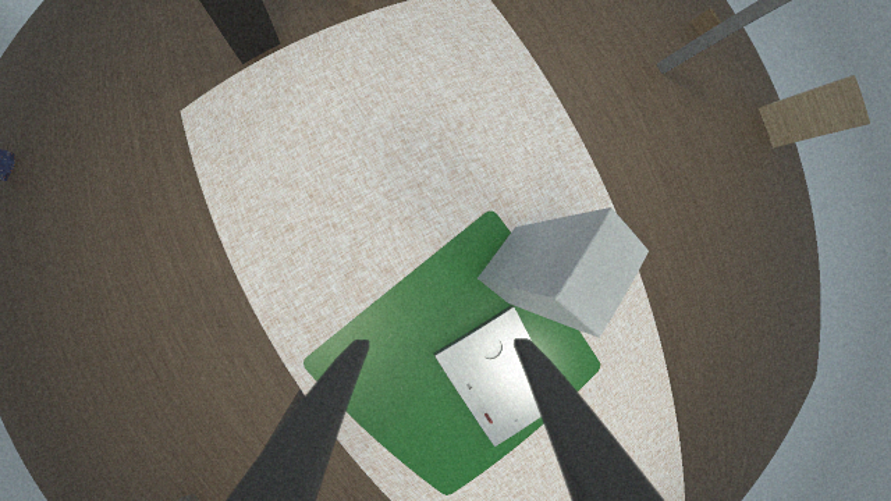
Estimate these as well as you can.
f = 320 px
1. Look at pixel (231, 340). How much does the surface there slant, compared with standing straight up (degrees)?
roughly 90 degrees
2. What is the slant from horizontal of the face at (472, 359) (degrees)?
roughly 0 degrees
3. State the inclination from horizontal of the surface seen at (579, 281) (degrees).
roughly 0 degrees
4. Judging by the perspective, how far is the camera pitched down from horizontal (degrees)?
roughly 80 degrees
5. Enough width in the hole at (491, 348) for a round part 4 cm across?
nope
